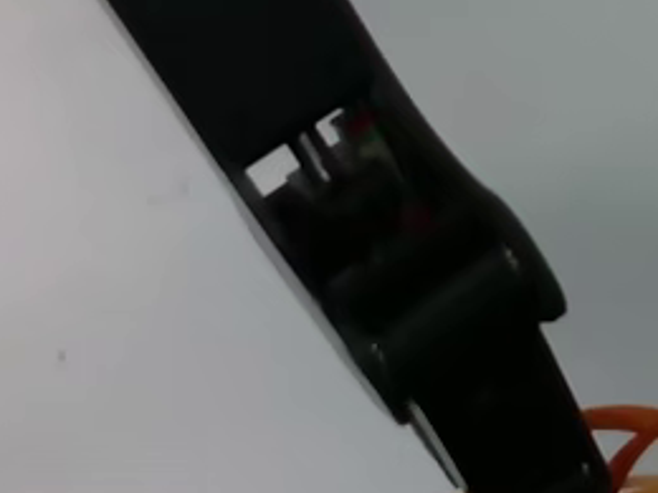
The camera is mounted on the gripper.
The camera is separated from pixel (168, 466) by 33.9 cm.
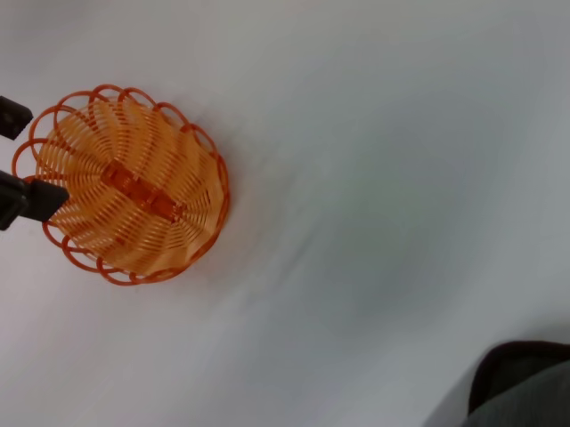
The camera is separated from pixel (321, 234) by 32.3 cm.
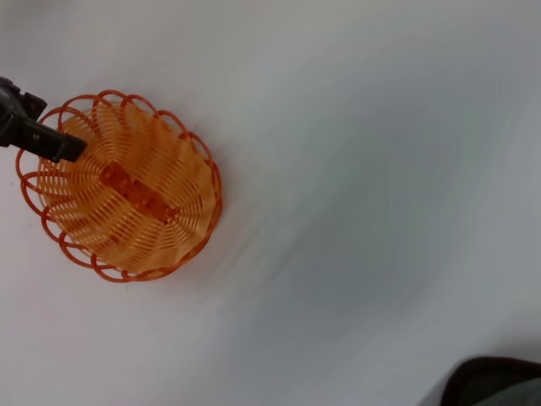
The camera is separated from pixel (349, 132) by 32.7 cm.
